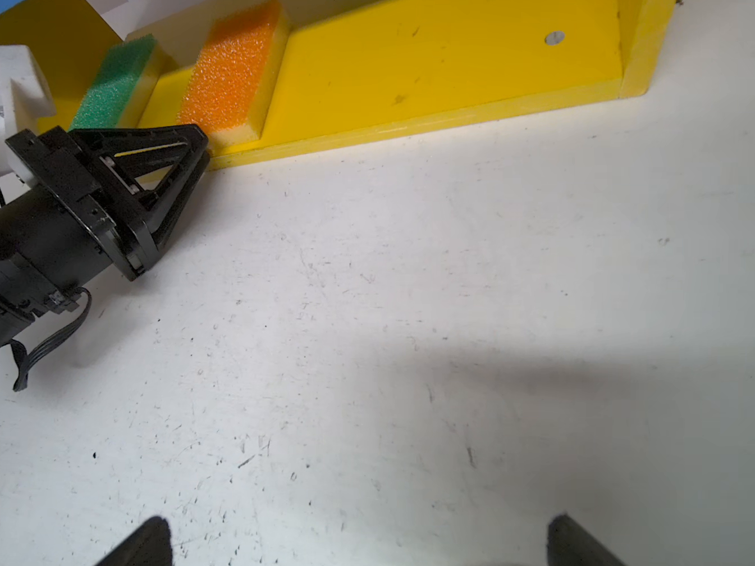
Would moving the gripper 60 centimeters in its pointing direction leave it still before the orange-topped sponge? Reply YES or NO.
NO
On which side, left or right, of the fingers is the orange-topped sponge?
left
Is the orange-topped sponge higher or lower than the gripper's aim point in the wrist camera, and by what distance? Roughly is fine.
10 centimeters up
